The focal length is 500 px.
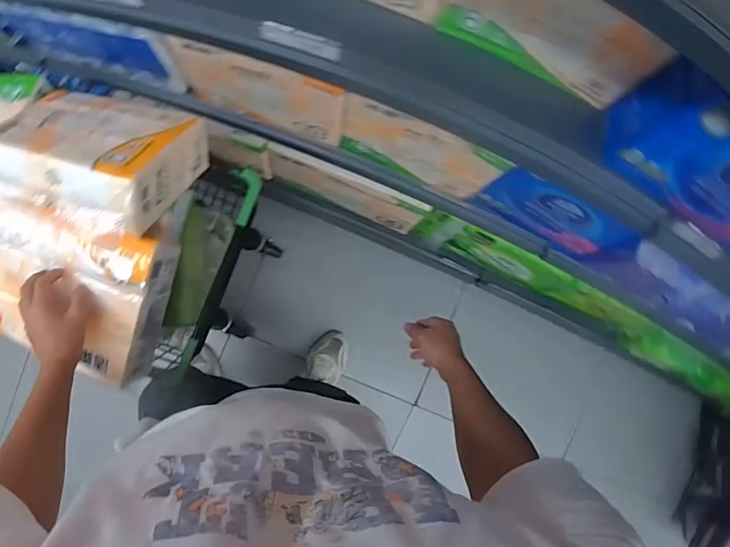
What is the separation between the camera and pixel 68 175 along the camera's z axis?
1.639 feet

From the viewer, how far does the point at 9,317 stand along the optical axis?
22.32 inches

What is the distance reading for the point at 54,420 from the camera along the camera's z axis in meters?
0.413

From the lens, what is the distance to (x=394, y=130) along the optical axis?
2.514 ft

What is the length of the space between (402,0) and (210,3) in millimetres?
242

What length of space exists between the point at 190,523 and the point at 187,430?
146 mm

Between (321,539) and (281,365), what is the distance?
1.165 metres

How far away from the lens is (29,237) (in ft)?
1.829

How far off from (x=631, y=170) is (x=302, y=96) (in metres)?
0.509

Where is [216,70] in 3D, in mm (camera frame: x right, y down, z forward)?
(-234, -343, 750)

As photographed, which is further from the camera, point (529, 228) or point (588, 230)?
point (529, 228)

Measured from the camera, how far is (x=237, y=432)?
371 millimetres

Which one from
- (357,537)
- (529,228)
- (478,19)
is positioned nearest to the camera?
(357,537)

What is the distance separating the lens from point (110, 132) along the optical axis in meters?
0.559

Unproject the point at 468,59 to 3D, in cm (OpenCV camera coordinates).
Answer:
(14.8, -26.8, 58.8)

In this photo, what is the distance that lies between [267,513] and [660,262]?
722mm

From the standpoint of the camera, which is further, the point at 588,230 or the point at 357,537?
the point at 588,230

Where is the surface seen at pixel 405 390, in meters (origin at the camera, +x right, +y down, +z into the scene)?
(0.133, 0.351, 1.475)

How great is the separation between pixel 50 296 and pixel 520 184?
72.1 centimetres

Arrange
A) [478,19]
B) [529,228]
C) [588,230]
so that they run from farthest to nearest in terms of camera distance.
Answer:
1. [529,228]
2. [588,230]
3. [478,19]

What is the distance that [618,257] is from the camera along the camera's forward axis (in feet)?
2.754

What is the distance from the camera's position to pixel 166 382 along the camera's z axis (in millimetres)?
710
